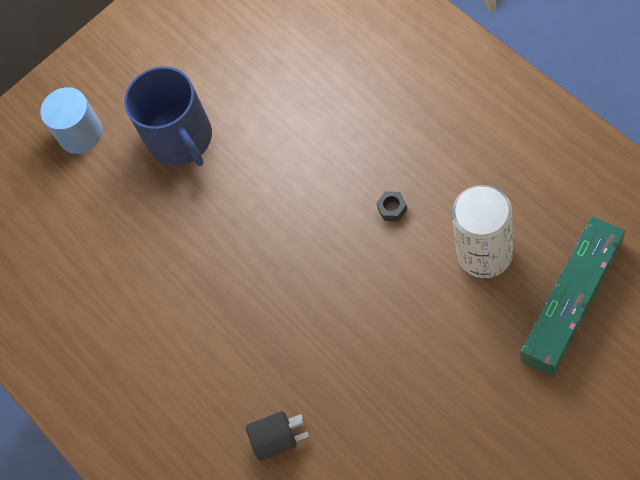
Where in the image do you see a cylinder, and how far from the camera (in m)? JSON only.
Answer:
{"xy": [71, 120], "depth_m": 1.566}

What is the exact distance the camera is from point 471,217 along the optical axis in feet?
4.492

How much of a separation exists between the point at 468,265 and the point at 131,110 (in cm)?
45.9

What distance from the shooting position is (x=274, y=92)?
1616mm

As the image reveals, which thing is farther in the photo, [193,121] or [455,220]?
[193,121]

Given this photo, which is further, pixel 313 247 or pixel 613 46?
pixel 613 46

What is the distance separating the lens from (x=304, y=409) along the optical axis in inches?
56.55

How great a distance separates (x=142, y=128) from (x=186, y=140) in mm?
56

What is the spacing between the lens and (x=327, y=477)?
1.400m

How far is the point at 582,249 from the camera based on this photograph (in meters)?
1.426

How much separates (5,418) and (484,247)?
130.2 cm

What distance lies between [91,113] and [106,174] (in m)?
0.080

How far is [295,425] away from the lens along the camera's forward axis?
1.398m

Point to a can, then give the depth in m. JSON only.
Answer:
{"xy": [483, 231], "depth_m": 1.360}

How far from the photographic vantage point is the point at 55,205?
1.596 metres

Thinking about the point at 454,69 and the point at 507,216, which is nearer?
the point at 507,216

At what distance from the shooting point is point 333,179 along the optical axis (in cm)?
155.2

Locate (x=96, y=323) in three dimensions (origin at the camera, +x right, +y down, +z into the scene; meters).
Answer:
(-0.273, 0.102, 1.520)

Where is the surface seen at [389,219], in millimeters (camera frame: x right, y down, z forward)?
(84, -25, 1512)
